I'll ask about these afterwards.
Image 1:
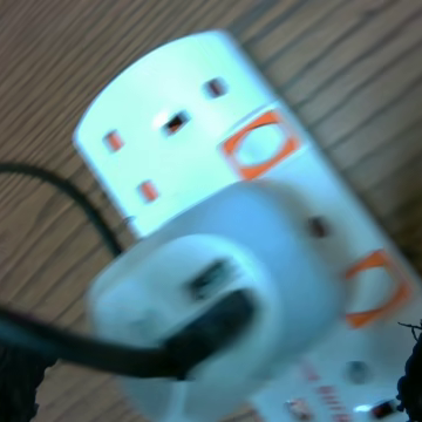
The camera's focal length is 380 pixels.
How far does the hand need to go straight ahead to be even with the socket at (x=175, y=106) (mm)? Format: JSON {"result_mm": 55}
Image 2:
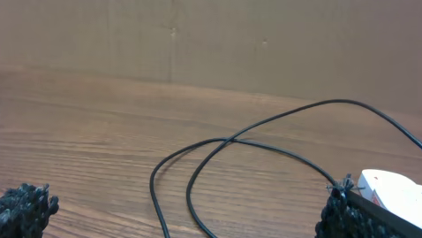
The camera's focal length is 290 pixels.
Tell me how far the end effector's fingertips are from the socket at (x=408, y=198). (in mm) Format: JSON {"result_mm": 292}
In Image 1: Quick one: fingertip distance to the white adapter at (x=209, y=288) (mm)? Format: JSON {"result_mm": 18}
